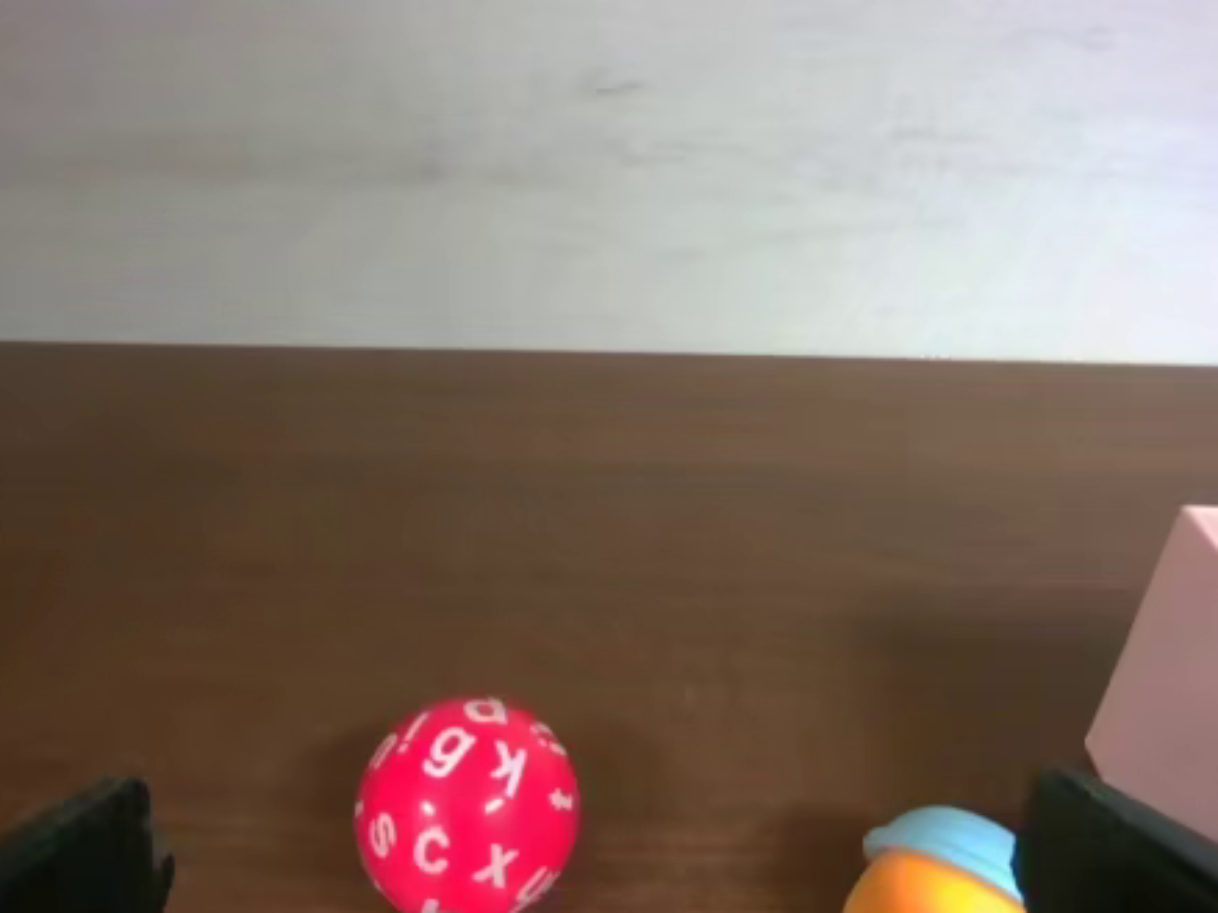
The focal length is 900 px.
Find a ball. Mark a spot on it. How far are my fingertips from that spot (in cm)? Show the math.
Where the fingertips would meet: at (591, 820), depth ≈ 9.5 cm
Ball: at (470, 786), depth ≈ 23.9 cm
Ahead = object depth − fingertip depth = 23.9 − 9.5 = 14.4 cm
Right of the fingertips ≈ -3.4 cm
Down from the fingertips ≈ 4.2 cm
Total distance = √(ahead² + right² + down²) = √(14.4² + (-3.4)² + 4.2²) = 15.4 cm
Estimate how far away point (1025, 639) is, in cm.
37.0
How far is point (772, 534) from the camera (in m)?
0.44
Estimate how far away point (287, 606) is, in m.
0.39
